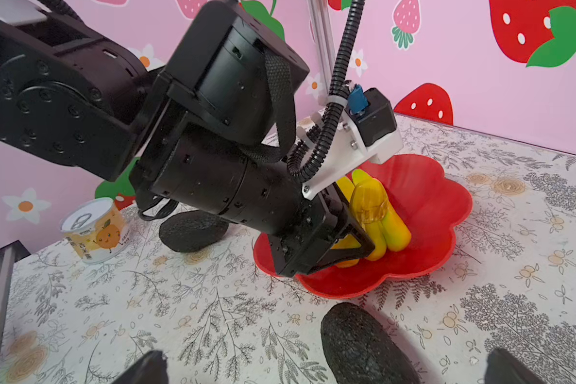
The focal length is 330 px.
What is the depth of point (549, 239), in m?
0.36
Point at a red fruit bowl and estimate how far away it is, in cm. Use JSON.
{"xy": [430, 200], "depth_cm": 41.1}
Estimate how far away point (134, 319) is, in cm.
38.5
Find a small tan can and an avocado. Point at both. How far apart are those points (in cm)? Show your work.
Small tan can: at (93, 228), depth ≈ 46.6 cm
Avocado: at (372, 370), depth ≈ 23.9 cm
Gap in the image plane ≈ 37.2 cm
Depth gap = 46.6 - 23.9 = 22.7 cm
Total distance = √(gap in the image plane² + depth gap²) = √(37.2² + 22.7²) = 43.6 cm
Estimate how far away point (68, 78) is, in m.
0.15
